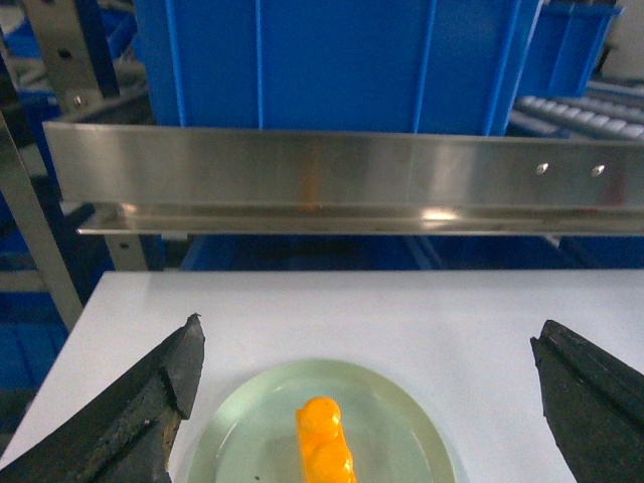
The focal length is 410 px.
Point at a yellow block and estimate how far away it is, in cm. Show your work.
Position in the image: (324, 442)
Opposite edges: (297, 444), (345, 438)
Apparent size = √((345 − 297)² + (444 − 438)²) = 48 px
Physical size ≈ 3.1 cm
Distance from the camera = focal length × physical size / apparent size = 410 × 3.1 / 48 = 26.5 cm
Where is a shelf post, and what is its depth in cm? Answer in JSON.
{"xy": [45, 230], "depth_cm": 48.9}
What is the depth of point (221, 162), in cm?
35.9
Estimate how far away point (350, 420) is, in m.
0.322
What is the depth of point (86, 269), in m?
0.555
